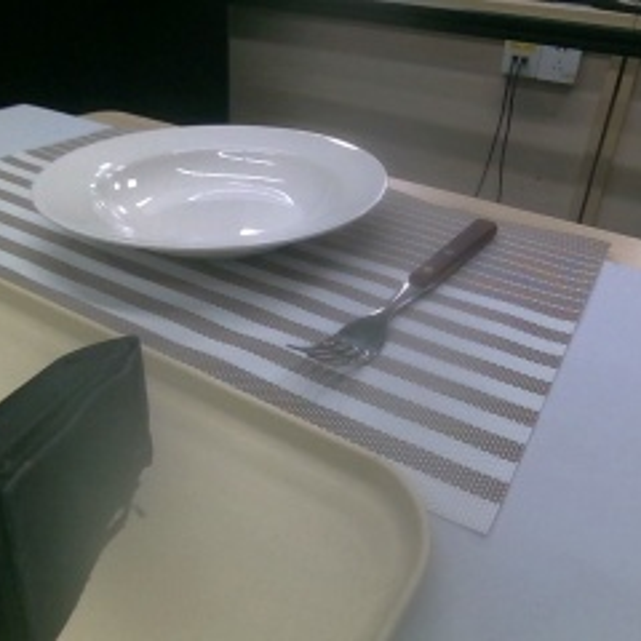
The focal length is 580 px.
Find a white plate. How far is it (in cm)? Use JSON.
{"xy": [228, 190], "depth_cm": 41.1}
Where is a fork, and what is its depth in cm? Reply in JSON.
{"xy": [348, 348], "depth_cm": 27.2}
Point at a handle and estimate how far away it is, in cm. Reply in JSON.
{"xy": [474, 236], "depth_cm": 36.5}
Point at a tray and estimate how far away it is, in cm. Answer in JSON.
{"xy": [273, 548], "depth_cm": 17.8}
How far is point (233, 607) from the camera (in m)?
0.162
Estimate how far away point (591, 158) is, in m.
1.376
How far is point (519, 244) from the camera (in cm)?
38.0
